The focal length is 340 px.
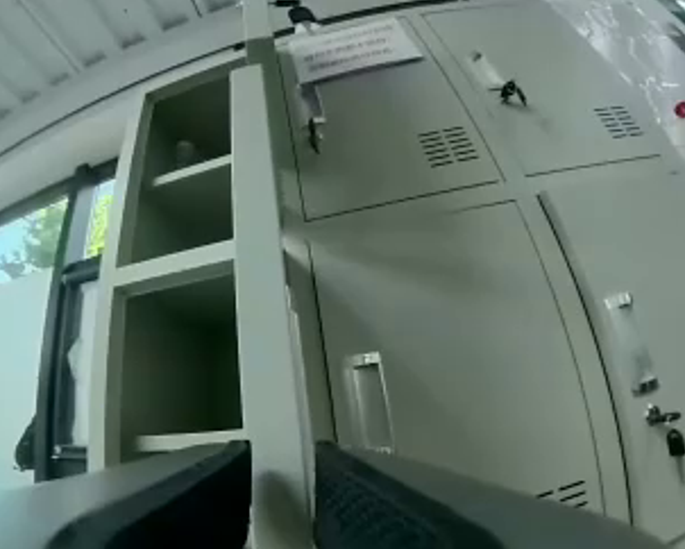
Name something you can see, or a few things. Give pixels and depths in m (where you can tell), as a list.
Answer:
- door (264,250)
- closed doors (468,343): 0.355 m

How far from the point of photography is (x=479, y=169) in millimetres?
436

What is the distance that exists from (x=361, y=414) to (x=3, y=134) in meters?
2.277

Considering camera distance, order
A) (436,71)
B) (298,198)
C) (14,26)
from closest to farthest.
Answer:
(298,198), (436,71), (14,26)

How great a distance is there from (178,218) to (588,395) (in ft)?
2.343

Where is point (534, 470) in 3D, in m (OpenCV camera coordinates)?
(0.194, 0.190, 0.300)

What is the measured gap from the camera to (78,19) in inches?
43.53

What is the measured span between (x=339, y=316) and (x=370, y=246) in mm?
92

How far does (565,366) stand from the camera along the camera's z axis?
0.335 m

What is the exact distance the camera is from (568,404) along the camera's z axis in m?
0.320

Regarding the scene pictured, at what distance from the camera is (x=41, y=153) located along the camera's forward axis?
1359 millimetres

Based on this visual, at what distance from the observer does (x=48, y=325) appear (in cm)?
115.8

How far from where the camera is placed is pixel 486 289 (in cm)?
37.5

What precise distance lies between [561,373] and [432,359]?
139mm

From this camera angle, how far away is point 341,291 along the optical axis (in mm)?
390

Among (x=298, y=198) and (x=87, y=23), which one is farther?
(x=87, y=23)

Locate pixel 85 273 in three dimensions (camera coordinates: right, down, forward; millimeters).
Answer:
(-1129, -7, 1264)

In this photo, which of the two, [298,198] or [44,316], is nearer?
[298,198]
